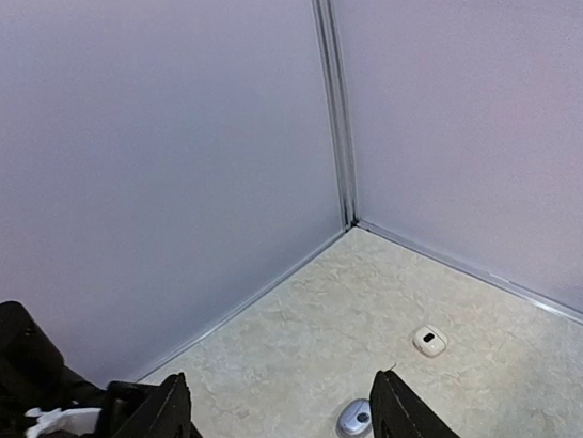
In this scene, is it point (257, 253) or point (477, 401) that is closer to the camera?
point (477, 401)

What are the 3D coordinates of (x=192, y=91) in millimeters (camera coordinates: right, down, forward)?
(-153, -198, 528)

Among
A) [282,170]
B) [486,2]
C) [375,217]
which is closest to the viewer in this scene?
[486,2]

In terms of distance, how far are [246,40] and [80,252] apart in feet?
1.424

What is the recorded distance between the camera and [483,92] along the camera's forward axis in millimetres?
498

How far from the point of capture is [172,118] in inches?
20.48

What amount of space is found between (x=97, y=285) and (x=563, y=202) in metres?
0.751

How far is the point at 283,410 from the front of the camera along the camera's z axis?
494 millimetres

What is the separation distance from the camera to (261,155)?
0.662m

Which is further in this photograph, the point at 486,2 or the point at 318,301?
the point at 318,301

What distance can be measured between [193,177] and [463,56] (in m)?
0.481

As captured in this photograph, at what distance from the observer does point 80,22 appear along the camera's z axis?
37.5cm

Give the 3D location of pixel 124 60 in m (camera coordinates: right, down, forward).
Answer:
(-0.232, -0.221, 0.438)

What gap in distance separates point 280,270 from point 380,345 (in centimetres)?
30.4

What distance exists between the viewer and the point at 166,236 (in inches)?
22.71

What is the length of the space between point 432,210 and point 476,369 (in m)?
0.328

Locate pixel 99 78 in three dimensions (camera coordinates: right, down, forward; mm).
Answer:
(-260, -190, 422)

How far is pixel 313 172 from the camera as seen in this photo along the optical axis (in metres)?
0.776

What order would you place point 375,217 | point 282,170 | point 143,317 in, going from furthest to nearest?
1. point 375,217
2. point 282,170
3. point 143,317

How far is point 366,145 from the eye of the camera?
0.746 m

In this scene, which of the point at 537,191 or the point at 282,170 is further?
the point at 282,170

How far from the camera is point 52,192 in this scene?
0.428 meters

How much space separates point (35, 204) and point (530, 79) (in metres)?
0.725
